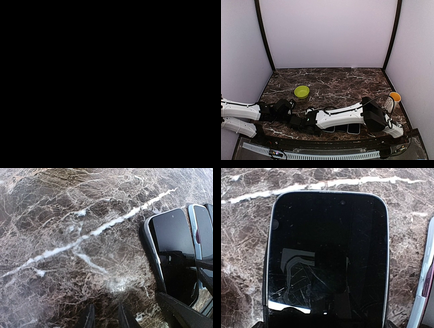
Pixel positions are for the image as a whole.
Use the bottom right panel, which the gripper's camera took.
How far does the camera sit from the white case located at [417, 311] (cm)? 8.9 centimeters
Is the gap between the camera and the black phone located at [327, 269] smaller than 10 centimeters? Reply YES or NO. YES
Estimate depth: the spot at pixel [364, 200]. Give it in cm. 9.0 centimeters
